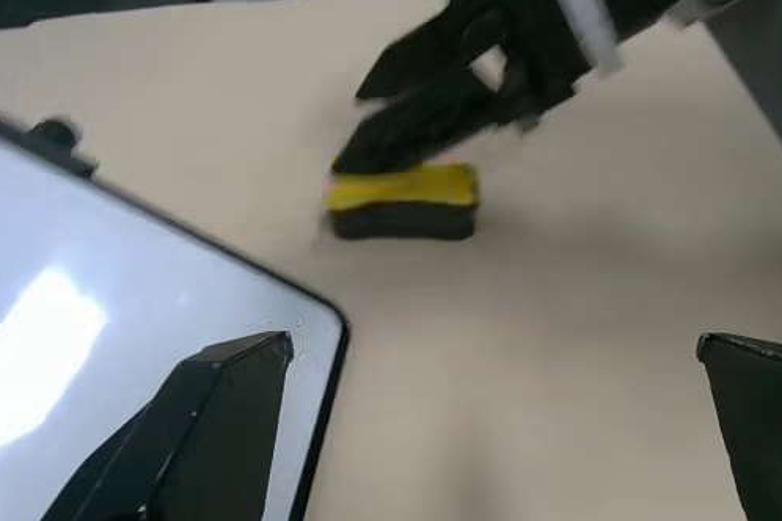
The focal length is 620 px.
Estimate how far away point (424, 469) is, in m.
0.200
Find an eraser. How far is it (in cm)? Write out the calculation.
Location: (402, 200)
Edge pixels: (325, 201), (478, 201)
Apparent size = 478 − 325 = 153 px
True size ≈ 6.9 cm
Depth = focal length × true size / apparent size = 620 × 6.9 / 153 = 28.0 cm
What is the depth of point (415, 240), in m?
0.280
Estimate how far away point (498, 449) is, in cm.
20.3
